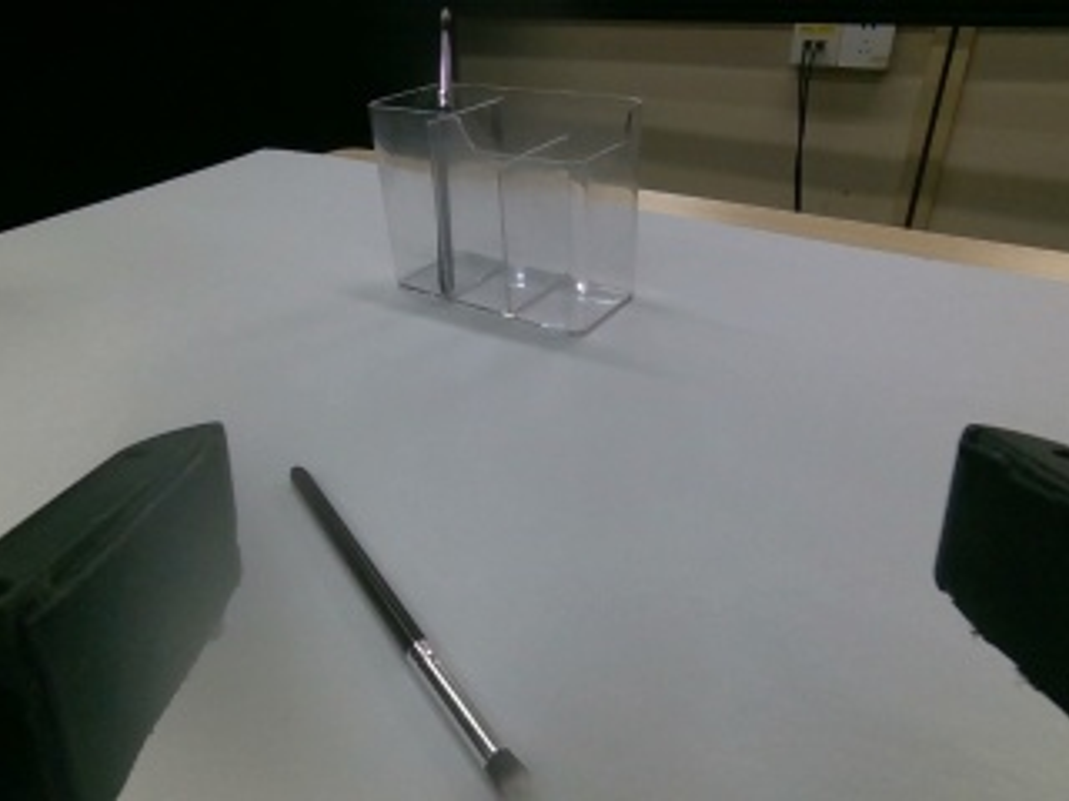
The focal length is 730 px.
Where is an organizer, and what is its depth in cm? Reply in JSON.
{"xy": [516, 208], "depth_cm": 33.6}
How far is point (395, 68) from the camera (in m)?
1.251
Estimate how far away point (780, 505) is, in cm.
24.7
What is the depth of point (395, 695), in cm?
19.4
